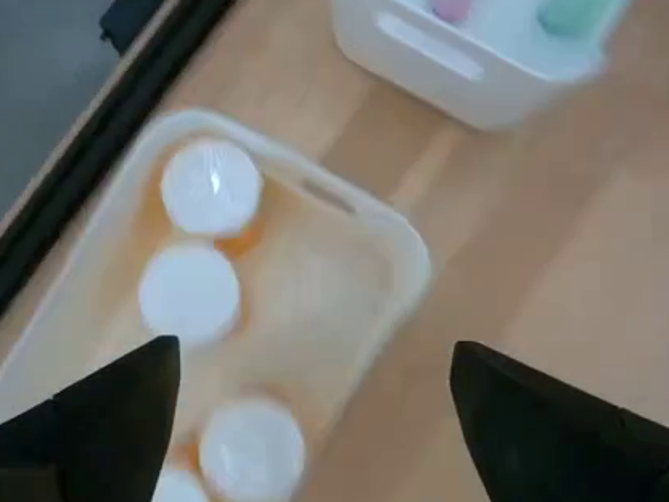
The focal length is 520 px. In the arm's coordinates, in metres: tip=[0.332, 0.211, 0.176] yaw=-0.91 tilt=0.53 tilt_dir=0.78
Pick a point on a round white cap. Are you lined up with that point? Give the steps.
Round white cap: at (188, 293)
Where the gripper would land: (313, 368)
Error right in the image ≈ -0.052 m
Error up in the image ≈ 0.031 m
Image right, in the arm's axes = (cos(yaw), sin(yaw)) = (cos(-0.91), sin(-0.91)) = (0.614, -0.790)
Image up, in the arm's axes = (-sin(yaw), cos(yaw)) = (0.790, 0.614)
Move = error right * image right + error up * image up = -0.052 * (0.614, -0.790) + 0.031 * (0.790, 0.614) = (-0.007, 0.060) m
Goal = tip + move = (0.332, 0.211) + (-0.007, 0.060) = (0.325, 0.271) m
Length of the move = sqrt((-0.007)^2 + 0.060^2) = 0.060 m
Lined up (within 0.02 m)? 0.060 >= 0.02, so no
